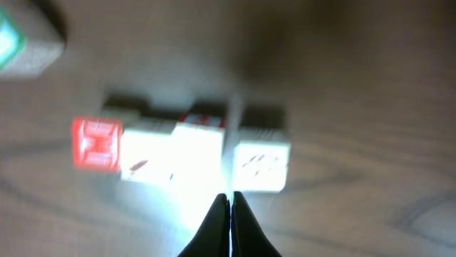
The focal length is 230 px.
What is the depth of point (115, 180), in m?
0.18
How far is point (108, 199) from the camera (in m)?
0.18
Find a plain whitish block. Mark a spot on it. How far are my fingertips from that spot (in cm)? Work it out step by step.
Where the fingertips would meet: at (225, 212), depth ≈ 9.5 cm
Plain whitish block: at (261, 150), depth ≈ 13.6 cm
Ahead = object depth - fingertip depth = 13.6 - 9.5 = 4.1 cm
Right of the fingertips ≈ 2.1 cm
Down from the fingertips ≈ -2.1 cm
Straight-line distance = √(ahead² + right² + down²) = √(4.1² + 2.1² + (-2.1)²) = 5.1 cm
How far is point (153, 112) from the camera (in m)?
0.16
